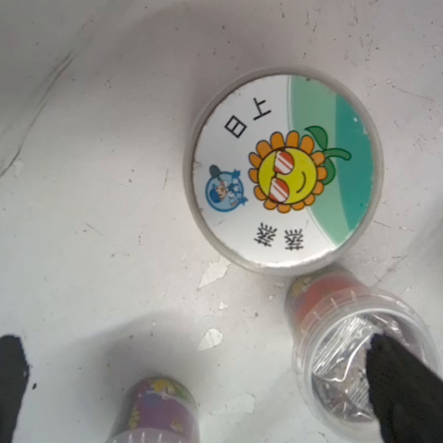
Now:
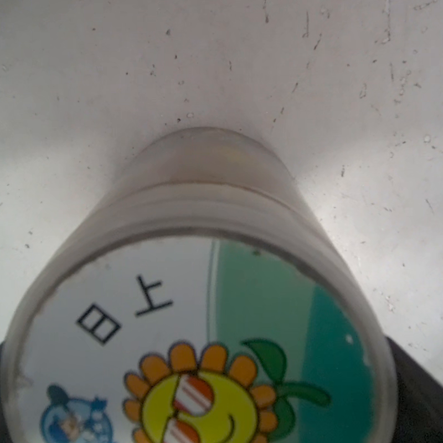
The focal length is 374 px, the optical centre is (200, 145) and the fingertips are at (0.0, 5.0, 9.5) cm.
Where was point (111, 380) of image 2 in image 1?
[242, 158]
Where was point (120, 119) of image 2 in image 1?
[195, 84]
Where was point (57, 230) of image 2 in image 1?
[151, 165]
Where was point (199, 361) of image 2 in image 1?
[285, 142]
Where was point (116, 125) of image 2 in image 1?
[191, 89]
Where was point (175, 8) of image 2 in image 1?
[227, 12]
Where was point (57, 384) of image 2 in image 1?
[214, 164]
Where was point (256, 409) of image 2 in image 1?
[315, 166]
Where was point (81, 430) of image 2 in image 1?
[227, 191]
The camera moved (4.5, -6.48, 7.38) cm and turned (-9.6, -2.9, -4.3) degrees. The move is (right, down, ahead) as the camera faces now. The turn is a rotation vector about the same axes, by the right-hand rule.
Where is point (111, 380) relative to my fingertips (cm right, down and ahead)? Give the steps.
Match in image 1: (242, 158)
Lens distortion: small
With the camera's turn undone = (242, 158) rotated by (9.6, 2.9, 4.3) degrees = (263, 99)
Disparity in y = 99 - 380 = -281 px
Pixels from centre = 99 - 145 = -46 px
Depth = (focal length * move down - pixels from centre * move ahead) / disparity = (374 * (-6.48) - (-46) * 7.38) / (-281) = (-2423.52 - (-339.48)) / (-281) = -2084.04 / (-281) = 7.4 cm
Right of the camera ≈ -1.8 cm
Down from the camera ≈ 4.3 cm
Offset = (right, down, depth) - fingertips = (-1.8, 4.3, 7.4) - (0.0, 5.0, 9.5) = (-1.8, -0.7, -2.1) cm
If I closed now, would that point be between the fingertips? maybe
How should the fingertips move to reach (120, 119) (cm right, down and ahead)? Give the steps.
Match in image 1: (195, 84)
Lens distortion: small
With the camera's turn undone = (195, 84) rotated by (9.6, 2.9, 4.3) degrees = (221, 18)
Disparity in x = 221 - 120 = 101 px
Pixels from centre = 221 - 200 = 21 px
Depth = (focal length * move right - pixels from centre * move ahead) / disparity = (374 * 4.5 - 21 * 7.38) / 101 = (1683 - 154.98) / 101 = 1528.02 / 101 = 15.1 cm
Right of the camera = (x - centre x) * depth / focal length = (120 - 200) * 15.1 / 374 = -3.2 cm
Down from the camera = (y - centre y) * depth / focal length = (119 - 145) * 15.1 / 374 = -1.0 cm
Offset = (right, down, depth) - fingertips = (-3.2, -1.0, 15.1) - (0.0, 5.0, 9.5) = (-3.2, -6.0, 5.6) cm
If I closed now, would that point be between the fingertips? no
